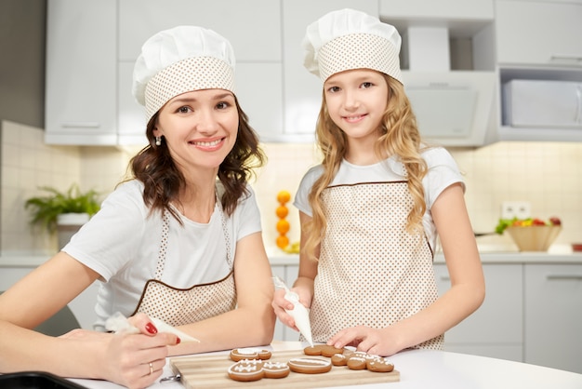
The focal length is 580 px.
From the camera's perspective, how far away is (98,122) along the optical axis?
3.12 m

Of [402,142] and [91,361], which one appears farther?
[402,142]

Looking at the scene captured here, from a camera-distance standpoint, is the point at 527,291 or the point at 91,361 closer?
the point at 91,361

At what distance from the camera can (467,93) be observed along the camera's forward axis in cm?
320

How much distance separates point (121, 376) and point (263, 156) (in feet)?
2.75

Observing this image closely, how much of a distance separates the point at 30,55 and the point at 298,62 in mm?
1434

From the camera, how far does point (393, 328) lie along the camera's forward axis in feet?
3.77

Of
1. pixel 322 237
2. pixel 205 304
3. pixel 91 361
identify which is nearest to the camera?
pixel 91 361

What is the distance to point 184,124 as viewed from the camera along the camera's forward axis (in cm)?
125

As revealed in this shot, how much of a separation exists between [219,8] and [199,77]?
209 centimetres

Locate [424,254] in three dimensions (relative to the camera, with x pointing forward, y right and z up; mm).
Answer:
(1418, 325, -146)

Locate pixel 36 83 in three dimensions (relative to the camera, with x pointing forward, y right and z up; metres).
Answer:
(3.15, -1.38, 0.60)

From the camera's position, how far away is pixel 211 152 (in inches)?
49.6

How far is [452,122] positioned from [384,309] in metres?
2.10

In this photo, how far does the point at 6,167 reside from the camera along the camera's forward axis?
9.52 feet

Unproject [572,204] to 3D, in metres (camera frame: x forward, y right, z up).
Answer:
(3.57, 1.72, -0.06)

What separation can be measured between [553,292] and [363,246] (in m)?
1.87

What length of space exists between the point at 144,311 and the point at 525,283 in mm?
2198

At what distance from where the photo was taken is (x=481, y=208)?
11.5ft

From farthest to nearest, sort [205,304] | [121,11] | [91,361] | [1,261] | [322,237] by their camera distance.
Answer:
[121,11]
[1,261]
[322,237]
[205,304]
[91,361]

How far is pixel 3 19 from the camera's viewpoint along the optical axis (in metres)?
2.88

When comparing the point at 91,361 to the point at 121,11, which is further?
the point at 121,11

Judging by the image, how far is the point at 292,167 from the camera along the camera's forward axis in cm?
349
